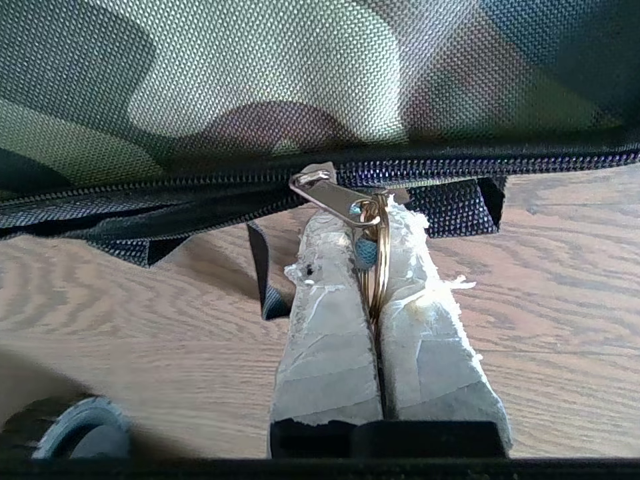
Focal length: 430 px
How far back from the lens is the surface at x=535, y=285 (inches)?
12.4in from the camera.
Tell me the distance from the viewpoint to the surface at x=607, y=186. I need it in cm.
27.6cm from the camera.
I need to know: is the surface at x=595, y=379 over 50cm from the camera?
Nope.
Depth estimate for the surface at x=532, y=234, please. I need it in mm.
I'd say 298mm.
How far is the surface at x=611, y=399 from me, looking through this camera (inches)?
The camera is 13.9in from the surface at x=611, y=399.
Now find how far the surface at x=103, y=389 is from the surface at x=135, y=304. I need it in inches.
5.1in
